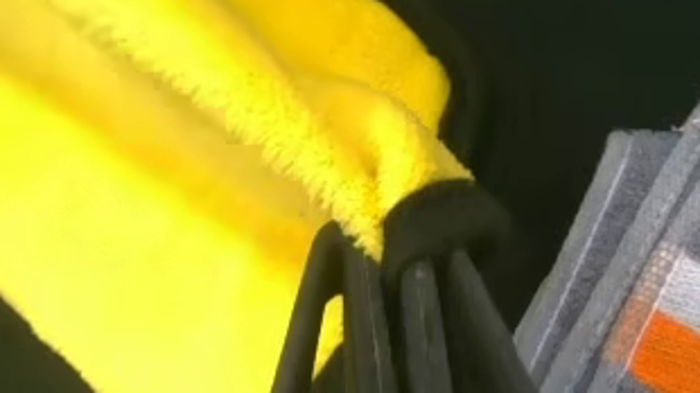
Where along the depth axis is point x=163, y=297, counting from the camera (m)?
0.179 metres
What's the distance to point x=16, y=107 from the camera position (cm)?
20.1 centimetres
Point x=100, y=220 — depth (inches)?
7.5 inches
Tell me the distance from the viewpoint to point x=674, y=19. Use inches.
9.1 inches
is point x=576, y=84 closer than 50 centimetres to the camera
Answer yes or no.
yes
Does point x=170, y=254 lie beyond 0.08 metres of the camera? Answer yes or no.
yes
